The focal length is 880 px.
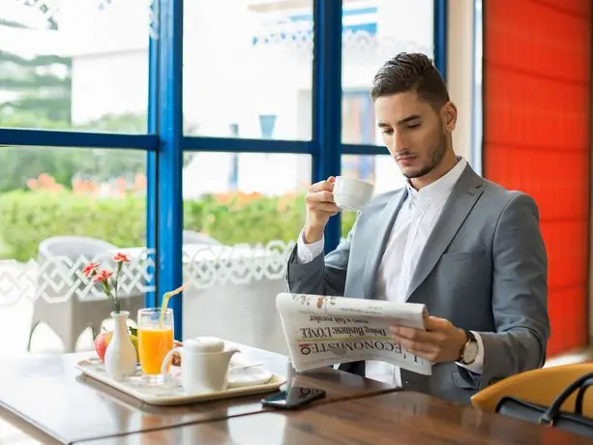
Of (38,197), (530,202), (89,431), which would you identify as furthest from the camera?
(38,197)

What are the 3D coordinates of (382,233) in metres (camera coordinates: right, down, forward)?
(0.22, 0.03, 2.29)

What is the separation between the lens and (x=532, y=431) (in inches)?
56.8

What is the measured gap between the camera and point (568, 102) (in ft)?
16.3

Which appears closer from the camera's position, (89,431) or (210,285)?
(89,431)

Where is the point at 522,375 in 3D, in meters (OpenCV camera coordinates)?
(0.46, 0.31, 1.78)

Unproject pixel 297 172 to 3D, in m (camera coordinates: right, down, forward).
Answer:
(0.00, -0.20, 3.57)

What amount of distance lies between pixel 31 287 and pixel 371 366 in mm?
1166

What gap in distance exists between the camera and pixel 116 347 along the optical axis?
1796mm

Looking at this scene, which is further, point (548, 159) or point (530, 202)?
point (548, 159)

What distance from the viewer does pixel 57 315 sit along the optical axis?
283cm

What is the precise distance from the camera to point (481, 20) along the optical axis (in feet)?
14.0

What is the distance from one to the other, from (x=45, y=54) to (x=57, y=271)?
2.26 feet

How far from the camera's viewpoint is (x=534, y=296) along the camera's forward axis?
2008mm

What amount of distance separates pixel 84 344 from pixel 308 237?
109 cm

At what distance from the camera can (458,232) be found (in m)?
2.14

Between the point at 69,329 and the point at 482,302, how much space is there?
4.72ft

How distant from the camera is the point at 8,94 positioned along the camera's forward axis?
270 centimetres

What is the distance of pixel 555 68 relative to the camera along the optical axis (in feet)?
15.9

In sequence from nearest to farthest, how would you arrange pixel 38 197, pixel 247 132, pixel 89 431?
pixel 89 431 < pixel 38 197 < pixel 247 132

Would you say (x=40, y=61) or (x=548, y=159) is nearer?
(x=40, y=61)

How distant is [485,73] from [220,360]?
2.97 m

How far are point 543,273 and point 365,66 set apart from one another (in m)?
1.97
